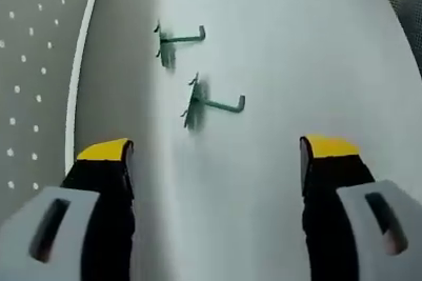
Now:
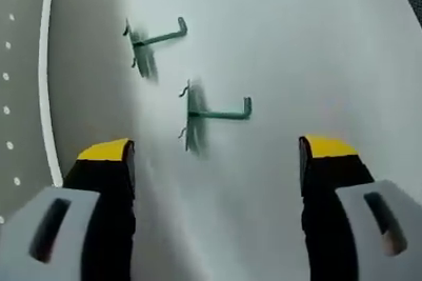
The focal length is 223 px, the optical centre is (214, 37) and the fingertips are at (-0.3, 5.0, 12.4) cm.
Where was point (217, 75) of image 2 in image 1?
[222, 74]
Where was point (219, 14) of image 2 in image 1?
[233, 27]
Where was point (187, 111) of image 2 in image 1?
[191, 96]
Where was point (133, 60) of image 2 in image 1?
[158, 51]
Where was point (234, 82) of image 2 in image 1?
[235, 82]
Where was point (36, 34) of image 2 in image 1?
[75, 33]
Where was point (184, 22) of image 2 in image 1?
[204, 30]
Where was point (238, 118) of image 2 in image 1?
[232, 110]
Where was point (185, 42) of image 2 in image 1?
[202, 45]
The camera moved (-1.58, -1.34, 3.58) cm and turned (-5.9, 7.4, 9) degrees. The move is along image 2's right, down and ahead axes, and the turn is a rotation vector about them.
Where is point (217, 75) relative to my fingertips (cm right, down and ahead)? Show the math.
In image 1: (222, 74)
Lens distortion: small
With the camera's turn undone = (222, 74) rotated by (5.9, -7.4, -9) degrees = (197, 51)
Disparity in y = 51 - 75 = -24 px
Pixels from centre = 51 - 37 = 14 px
Depth = (focal length * move down - pixels from centre * move ahead) / disparity = (223 * (-1.34) - 14 * 3.58) / (-24) = (-298.82 - 50.12) / (-24) = -348.94 / (-24) = 14.5 cm
Right of the camera = (x - centre x) * depth / focal length = (217 - 214) * 14.5 / 223 = 0.2 cm
Down from the camera = (y - centre y) * depth / focal length = (75 - 37) * 14.5 / 223 = 2.5 cm
Offset = (right, down, depth) - fingertips = (0.2, 2.5, 14.5) - (-0.3, 5.0, 12.4) = (0.5, -2.5, 2.1) cm
Is that point where the fingertips would close? no
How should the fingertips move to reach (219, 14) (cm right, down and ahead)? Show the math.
In image 1: (233, 27)
Lens distortion: small
With the camera's turn undone = (233, 27) rotated by (5.9, -7.4, -9) degrees = (201, 3)
Disparity in x = 201 - 219 = -18 px
Pixels from centre = 201 - 214 = -13 px
Depth = (focal length * move right - pixels from centre * move ahead) / disparity = (223 * (-1.58) - (-13) * 3.58) / (-18) = (-352.34 - (-46.54)) / (-18) = -305.8 / (-18) = 17.0 cm
Right of the camera = (x - centre x) * depth / focal length = (219 - 214) * 17.0 / 223 = 0.4 cm
Down from the camera = (y - centre y) * depth / focal length = (14 - 37) * 17.0 / 223 = -1.8 cm
Offset = (right, down, depth) - fingertips = (0.4, -1.8, 17.0) - (-0.3, 5.0, 12.4) = (0.7, -6.8, 4.6) cm
Is that point where the fingertips would close? no
